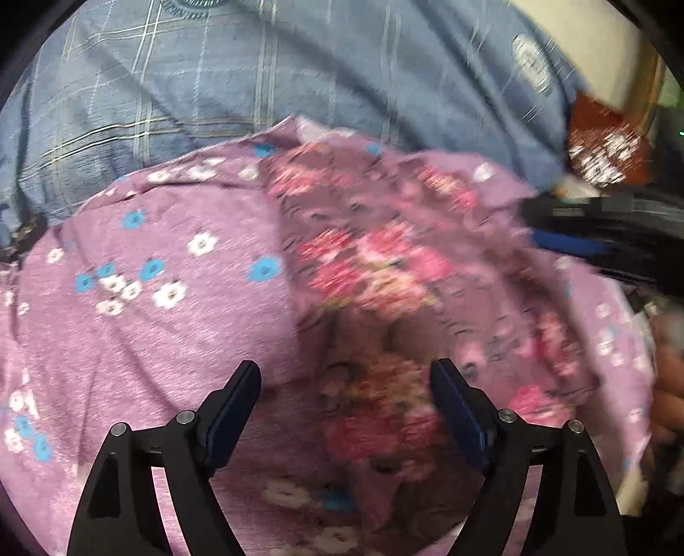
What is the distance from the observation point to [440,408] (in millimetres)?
107

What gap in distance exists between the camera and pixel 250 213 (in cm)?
24.6

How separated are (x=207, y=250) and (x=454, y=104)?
0.402m

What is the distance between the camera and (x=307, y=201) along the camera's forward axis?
185 millimetres

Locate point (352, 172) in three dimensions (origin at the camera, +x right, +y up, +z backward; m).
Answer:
(0.009, 0.114, -0.233)

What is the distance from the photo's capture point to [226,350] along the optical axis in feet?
0.516

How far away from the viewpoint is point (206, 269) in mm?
198

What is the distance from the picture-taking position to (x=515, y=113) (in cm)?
33.7

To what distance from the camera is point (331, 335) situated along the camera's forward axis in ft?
0.436

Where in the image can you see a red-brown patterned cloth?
(603, 150)

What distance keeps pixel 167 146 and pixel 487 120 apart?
492 millimetres

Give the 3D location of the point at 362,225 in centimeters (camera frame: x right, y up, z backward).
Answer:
(1.3, 4.5, -17.4)

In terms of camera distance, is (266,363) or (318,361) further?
(266,363)

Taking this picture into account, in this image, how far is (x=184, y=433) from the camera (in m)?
0.061

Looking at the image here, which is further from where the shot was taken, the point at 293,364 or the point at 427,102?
the point at 427,102

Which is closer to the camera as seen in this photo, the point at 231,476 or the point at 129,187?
the point at 231,476

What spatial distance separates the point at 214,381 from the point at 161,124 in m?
0.303

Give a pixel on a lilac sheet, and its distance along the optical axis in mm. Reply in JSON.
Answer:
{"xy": [141, 334], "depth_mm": 145}

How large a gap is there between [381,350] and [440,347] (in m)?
0.032
